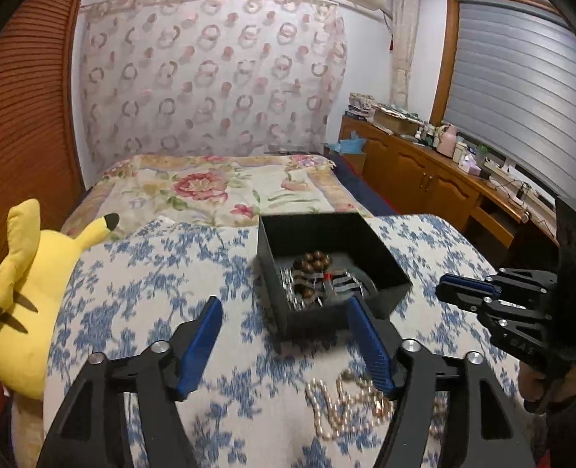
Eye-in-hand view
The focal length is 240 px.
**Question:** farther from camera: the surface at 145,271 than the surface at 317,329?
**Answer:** Yep.

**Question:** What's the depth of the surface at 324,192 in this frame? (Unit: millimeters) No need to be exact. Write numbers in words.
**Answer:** One thousand ninety-three millimetres.

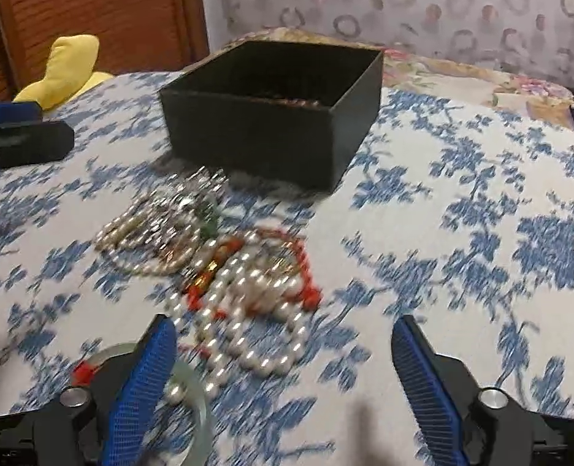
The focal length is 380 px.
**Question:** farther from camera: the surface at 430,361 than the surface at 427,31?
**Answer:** Nope.

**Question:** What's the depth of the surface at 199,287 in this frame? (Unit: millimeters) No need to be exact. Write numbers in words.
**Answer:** One hundred seventy-nine millimetres.

